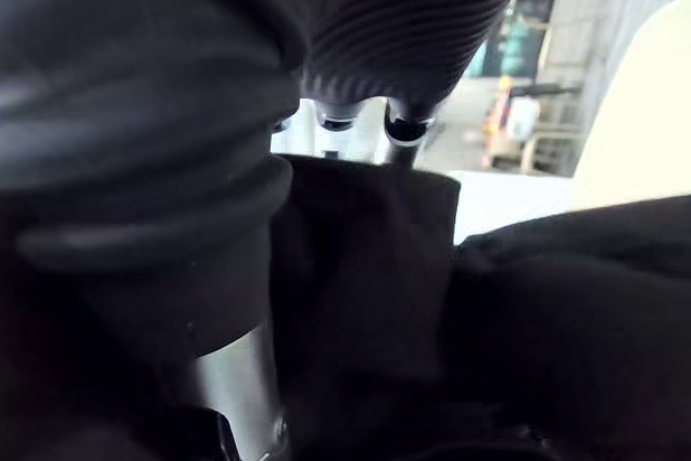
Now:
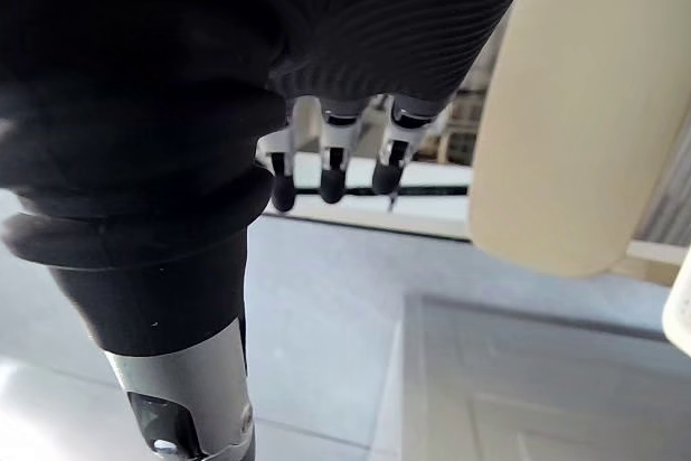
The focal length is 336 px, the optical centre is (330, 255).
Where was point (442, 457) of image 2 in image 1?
out of view
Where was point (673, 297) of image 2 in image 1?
out of view
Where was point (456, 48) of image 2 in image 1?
on the gripper
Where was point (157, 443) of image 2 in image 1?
on the gripper
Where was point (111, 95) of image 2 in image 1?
on the gripper
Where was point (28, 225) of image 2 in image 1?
on the gripper
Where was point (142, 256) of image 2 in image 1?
on the gripper
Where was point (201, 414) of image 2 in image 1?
on the gripper
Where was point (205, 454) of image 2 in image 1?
on the gripper
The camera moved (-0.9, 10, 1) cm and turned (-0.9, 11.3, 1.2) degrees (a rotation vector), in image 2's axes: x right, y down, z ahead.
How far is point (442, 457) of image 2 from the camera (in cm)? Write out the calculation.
In image 1: out of view, so can't triangulate
Depth by eye ≈ 39.0 cm
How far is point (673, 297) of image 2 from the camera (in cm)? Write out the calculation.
In image 1: out of view, so can't triangulate
Depth by eye ≈ 33.4 cm
